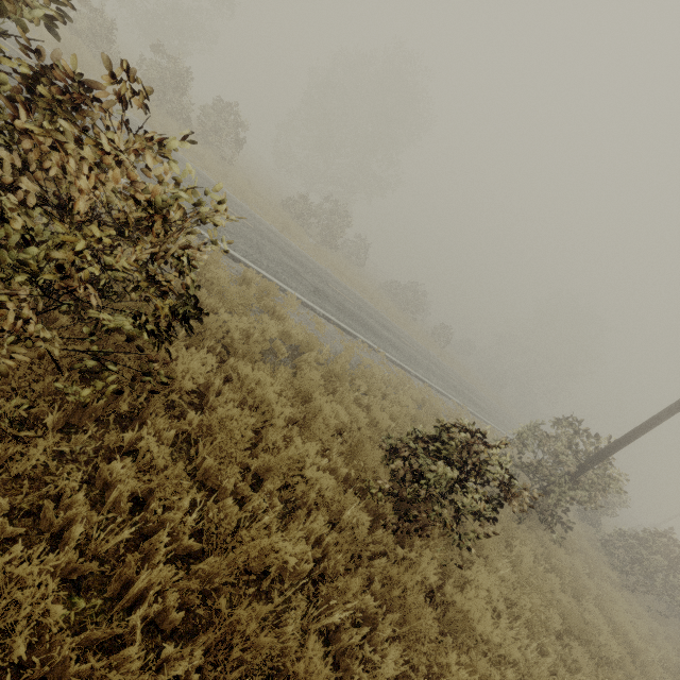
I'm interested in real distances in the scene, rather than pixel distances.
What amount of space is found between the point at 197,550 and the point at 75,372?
1.96 metres

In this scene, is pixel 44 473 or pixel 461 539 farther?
pixel 461 539

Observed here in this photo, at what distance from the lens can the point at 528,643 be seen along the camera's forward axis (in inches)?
207

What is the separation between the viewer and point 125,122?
2426mm

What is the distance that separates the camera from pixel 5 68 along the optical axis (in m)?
6.70

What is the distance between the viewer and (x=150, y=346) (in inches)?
112

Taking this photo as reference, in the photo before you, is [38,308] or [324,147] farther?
[324,147]

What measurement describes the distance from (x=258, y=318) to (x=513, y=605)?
6.95 metres

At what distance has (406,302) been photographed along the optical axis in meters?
33.8

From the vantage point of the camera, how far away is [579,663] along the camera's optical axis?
5.94 meters

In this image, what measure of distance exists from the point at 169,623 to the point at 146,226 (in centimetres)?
270

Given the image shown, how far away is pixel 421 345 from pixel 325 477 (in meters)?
20.5

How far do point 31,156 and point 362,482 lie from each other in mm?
5057

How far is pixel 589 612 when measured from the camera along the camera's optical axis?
827 cm

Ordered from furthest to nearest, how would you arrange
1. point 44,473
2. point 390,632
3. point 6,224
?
1. point 390,632
2. point 44,473
3. point 6,224

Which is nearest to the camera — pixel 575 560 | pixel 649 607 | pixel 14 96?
pixel 14 96

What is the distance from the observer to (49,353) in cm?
258

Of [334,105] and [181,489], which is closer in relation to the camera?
[181,489]

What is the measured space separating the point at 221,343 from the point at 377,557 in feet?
12.9

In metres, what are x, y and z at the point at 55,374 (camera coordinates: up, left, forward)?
(-0.32, 2.60, 3.11)

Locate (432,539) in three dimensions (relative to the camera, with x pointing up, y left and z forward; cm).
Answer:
(-283, -132, 483)
